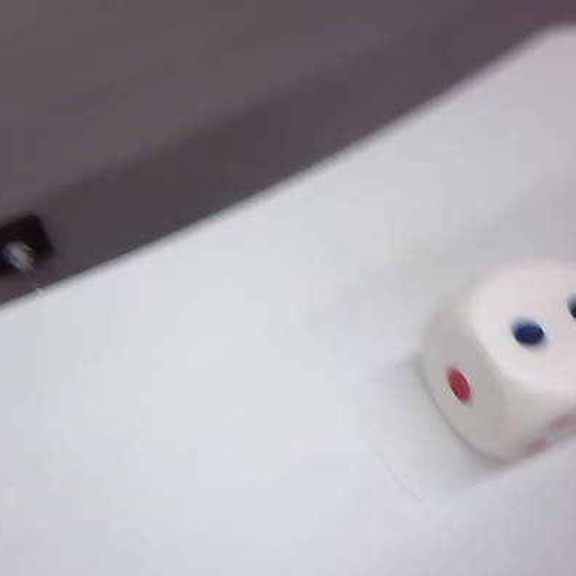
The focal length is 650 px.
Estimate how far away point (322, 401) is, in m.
0.389
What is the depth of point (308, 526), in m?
0.352
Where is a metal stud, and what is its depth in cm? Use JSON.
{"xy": [16, 248], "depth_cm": 86.7}
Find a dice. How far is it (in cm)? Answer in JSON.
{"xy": [534, 362], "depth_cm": 30.4}
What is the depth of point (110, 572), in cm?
34.5
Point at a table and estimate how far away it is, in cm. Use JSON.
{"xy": [120, 465], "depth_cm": 37.5}
